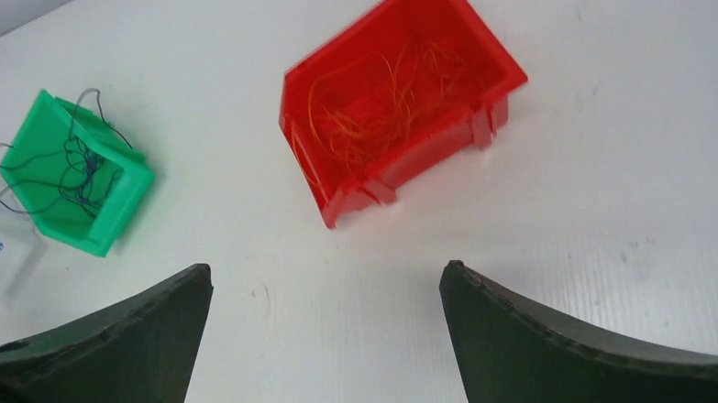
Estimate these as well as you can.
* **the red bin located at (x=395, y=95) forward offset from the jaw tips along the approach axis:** 23.5 cm
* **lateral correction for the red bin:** 6.1 cm right
